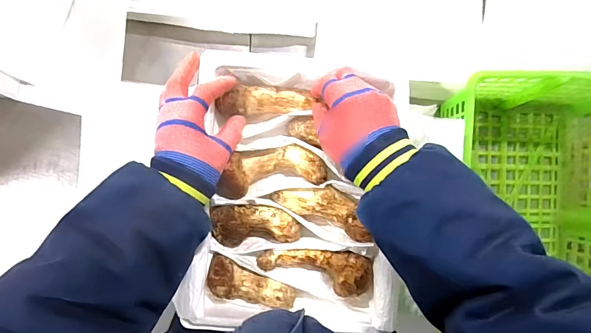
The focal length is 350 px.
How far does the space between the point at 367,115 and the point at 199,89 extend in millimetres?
162

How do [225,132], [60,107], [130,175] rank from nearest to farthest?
1. [130,175]
2. [225,132]
3. [60,107]

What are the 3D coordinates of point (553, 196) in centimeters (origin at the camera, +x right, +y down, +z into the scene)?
(35.4, 4.2, 47.4)

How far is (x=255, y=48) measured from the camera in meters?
0.464

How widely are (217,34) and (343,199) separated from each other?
10.68 inches

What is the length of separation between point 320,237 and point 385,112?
153 mm

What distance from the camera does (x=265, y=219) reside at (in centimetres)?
38.2

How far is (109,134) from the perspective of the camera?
0.449 m

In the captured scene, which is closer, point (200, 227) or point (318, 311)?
point (200, 227)

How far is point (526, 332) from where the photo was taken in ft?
0.779

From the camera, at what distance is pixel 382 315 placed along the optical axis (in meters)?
0.365

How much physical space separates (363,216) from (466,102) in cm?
17.5

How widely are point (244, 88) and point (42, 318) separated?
26.4cm

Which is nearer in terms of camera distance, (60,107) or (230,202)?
(230,202)

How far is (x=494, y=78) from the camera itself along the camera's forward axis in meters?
0.382

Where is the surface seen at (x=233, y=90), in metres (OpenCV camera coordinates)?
(-0.066, -0.081, 0.372)

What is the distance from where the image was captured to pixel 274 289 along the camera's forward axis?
0.381m

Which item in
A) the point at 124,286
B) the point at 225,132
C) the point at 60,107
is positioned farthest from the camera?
the point at 60,107

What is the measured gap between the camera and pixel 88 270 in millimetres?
255

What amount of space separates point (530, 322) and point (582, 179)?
32.0cm

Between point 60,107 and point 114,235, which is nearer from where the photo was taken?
point 114,235

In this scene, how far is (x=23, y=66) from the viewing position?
0.414m

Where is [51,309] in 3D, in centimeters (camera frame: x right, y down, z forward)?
(-17.1, 10.0, 24.4)
